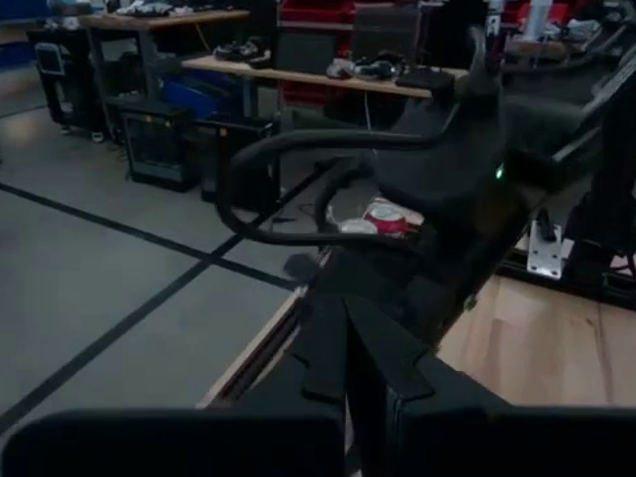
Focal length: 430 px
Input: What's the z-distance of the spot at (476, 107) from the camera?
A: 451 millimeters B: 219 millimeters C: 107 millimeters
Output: B
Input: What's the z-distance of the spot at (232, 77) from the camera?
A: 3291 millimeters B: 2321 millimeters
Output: A
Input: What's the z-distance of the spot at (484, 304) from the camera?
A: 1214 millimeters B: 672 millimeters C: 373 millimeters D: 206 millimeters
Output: B
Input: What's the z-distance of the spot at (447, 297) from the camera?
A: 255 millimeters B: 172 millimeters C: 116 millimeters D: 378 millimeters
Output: A
